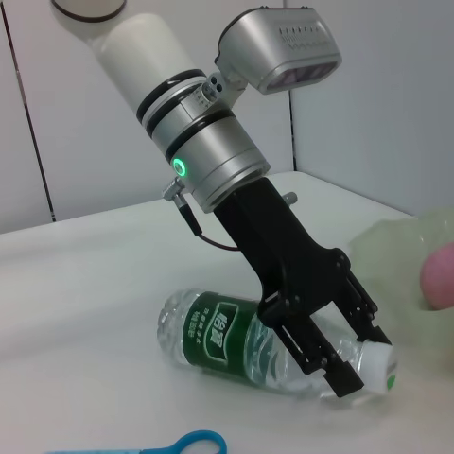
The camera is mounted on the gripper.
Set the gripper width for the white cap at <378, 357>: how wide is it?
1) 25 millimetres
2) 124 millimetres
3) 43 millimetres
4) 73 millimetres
1
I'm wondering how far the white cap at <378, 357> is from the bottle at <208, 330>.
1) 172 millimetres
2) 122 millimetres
2
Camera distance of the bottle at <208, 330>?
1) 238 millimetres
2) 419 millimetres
2
